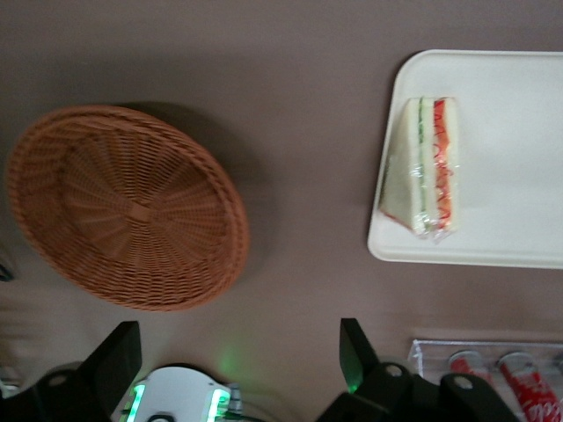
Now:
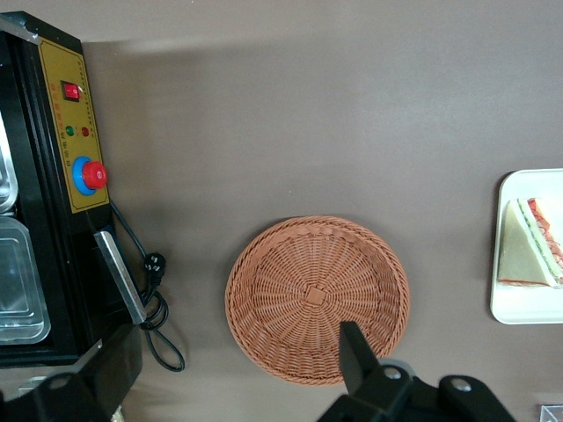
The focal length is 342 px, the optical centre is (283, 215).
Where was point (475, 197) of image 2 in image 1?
[359, 90]
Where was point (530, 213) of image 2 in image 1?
[431, 121]
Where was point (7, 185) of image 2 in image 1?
out of view
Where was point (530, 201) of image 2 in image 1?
[437, 103]
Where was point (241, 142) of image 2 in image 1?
out of view
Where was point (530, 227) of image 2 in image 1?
[421, 143]
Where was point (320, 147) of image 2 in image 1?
out of view
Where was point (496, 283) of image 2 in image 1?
[376, 212]
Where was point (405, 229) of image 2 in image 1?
[256, 132]
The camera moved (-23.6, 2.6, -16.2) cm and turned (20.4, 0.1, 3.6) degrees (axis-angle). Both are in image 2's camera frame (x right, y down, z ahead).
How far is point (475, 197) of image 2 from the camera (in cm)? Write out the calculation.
Match in image 1: (359, 90)
Lens distortion: small
With the camera's turn undone = (359, 90) rotated by (-20.4, -0.1, -3.6) degrees = (350, 213)
Disparity in x = 350 - 475 = -125 px
Pixels from centre = 350 - 283 = 67 px
Depth = (focal length · move right - pixels from centre · move ahead) / disparity = (342 · (-23.6) - 67 · (-16.2)) / (-125) = (-8071.2 - (-1085.4)) / (-125) = -6985.8 / (-125) = 55.9 cm
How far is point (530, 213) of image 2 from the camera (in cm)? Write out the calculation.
Match in image 1: (431, 121)
Lens distortion: small
With the camera's turn undone = (431, 121) rotated by (-20.4, -0.1, -3.6) degrees = (423, 236)
Disparity in x = 423 - 530 = -107 px
Pixels from centre = 423 - 283 = 140 px
Depth = (focal length · move right - pixels from centre · move ahead) / disparity = (342 · (-23.6) - 140 · (-16.2)) / (-107) = (-8071.2 - (-2268)) / (-107) = -5803.2 / (-107) = 54.2 cm
